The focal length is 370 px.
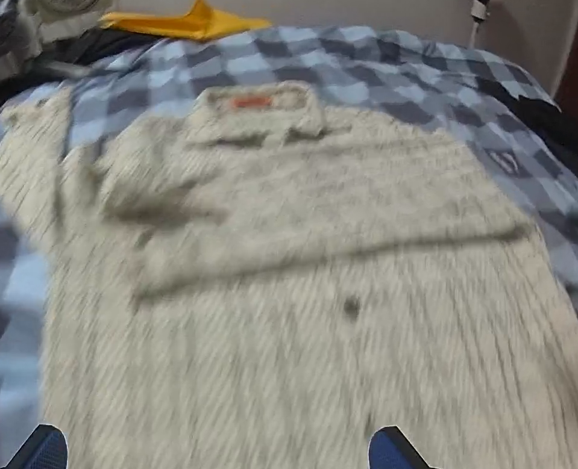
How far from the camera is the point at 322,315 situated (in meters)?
0.300

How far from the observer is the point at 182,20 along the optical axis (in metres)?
0.760

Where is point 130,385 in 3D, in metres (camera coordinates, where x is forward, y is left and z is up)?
(0.238, 0.115, -0.108)

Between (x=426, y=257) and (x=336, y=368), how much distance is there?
15.9 cm

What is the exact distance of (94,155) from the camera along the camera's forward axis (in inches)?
18.53

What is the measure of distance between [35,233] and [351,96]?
0.544m

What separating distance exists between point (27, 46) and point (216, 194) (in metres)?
1.924

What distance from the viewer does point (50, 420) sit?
8.02 inches

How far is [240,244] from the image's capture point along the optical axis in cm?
35.2

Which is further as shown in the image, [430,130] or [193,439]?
[430,130]

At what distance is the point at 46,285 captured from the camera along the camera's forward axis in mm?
307

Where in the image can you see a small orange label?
[251,102]

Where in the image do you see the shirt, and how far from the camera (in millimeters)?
[273,324], 291 millimeters

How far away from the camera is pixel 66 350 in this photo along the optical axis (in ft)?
0.800

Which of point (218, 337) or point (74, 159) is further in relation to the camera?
point (74, 159)

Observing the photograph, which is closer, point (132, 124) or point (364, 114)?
point (132, 124)

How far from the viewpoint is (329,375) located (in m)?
0.264

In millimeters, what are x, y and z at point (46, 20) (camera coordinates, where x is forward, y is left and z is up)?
(1330, 1070, 1150)

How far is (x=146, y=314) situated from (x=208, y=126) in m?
0.301
